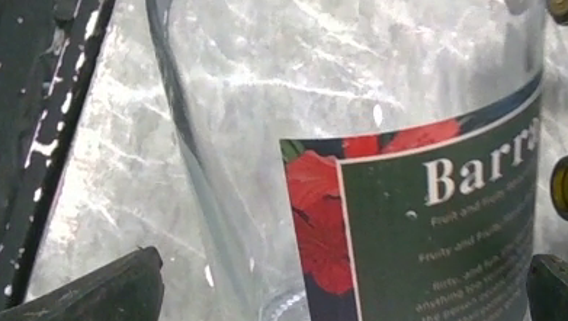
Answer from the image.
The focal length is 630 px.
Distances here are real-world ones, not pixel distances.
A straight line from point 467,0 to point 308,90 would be 36 mm long.
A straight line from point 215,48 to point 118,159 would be 174 mm long.
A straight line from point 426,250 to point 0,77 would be 232 mm long.
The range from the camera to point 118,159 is 288 mm.
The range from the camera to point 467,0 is 120 mm.
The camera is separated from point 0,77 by 295 mm.
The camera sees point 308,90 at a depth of 119 mm.
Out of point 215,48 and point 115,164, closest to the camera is point 215,48.
